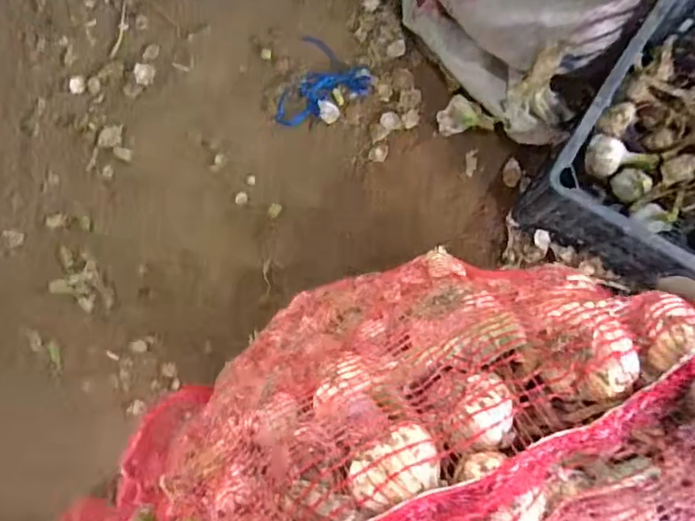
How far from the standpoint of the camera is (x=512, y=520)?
237mm

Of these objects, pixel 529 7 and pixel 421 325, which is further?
pixel 529 7

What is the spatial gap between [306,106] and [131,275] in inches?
15.58

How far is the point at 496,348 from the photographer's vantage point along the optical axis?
0.274 metres

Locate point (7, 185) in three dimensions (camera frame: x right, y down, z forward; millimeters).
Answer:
(-577, -128, 885)

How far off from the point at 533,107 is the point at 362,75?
26.3 centimetres

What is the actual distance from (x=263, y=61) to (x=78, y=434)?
26.71 inches

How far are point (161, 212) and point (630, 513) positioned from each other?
76.9 cm

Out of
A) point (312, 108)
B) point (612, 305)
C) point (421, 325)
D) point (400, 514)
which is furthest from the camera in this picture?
point (312, 108)

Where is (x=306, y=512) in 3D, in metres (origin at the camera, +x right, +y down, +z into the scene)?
(-0.020, 0.125, 0.261)

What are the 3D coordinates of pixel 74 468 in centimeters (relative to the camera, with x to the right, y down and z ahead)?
(-45.3, 34.6, 86.9)

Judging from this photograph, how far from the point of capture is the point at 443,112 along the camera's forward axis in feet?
2.653

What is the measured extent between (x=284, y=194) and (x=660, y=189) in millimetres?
537

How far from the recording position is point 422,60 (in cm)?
82.3

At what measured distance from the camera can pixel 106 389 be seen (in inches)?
33.47

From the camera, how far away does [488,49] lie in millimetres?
761

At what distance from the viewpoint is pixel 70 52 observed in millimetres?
880

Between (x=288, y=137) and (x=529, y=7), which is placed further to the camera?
(x=288, y=137)

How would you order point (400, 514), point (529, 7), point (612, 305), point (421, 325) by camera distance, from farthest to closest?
1. point (529, 7)
2. point (421, 325)
3. point (612, 305)
4. point (400, 514)

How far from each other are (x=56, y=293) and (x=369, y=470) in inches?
31.12

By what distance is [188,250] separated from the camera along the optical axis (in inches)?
33.78

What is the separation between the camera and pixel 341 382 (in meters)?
0.293

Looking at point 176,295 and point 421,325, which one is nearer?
point 421,325
